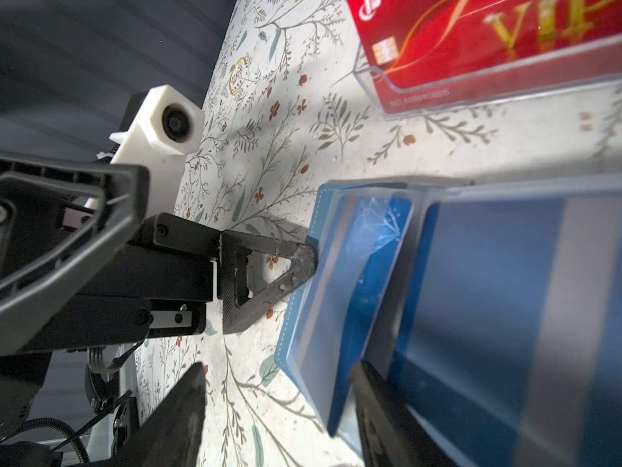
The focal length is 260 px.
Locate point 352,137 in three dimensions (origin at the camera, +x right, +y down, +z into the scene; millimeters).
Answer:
(23, -54, 160)

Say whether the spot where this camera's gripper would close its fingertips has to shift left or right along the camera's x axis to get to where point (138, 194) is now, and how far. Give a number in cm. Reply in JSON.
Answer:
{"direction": "left", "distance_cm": 3.2}

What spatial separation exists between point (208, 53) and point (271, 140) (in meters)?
0.394

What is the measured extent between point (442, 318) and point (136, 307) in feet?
0.443

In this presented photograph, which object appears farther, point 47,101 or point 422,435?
point 47,101

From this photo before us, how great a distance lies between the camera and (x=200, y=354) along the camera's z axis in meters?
0.237

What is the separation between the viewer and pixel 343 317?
0.112 m

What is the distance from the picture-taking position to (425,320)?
8.7 cm

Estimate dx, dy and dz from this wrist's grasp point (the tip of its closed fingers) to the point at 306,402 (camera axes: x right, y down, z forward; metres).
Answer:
(0.009, 0.034, 0.044)

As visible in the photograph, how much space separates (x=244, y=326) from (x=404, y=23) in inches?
6.53

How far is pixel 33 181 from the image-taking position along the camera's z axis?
0.075 metres

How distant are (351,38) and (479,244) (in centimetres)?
16.6

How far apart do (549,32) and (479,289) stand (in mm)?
75

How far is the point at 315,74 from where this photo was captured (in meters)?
0.204

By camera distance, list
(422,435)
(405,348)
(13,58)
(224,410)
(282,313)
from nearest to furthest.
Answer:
(422,435), (405,348), (282,313), (224,410), (13,58)

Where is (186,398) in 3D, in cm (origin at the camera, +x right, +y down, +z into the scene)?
(-3.5, 4.3, 7.1)

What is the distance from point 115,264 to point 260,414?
0.118 m

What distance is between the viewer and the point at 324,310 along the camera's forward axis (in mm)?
126

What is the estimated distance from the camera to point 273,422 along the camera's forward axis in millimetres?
151

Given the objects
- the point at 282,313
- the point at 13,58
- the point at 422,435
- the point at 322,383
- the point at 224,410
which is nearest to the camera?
the point at 422,435

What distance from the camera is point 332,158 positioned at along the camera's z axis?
16.8cm

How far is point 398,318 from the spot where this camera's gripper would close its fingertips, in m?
0.047

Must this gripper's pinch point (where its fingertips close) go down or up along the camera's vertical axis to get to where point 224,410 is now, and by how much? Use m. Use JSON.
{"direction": "down", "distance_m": 0.073}

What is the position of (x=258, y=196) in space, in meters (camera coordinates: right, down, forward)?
(-0.047, -0.030, 0.226)

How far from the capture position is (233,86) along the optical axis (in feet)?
1.136

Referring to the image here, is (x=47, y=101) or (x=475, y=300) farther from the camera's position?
(x=47, y=101)
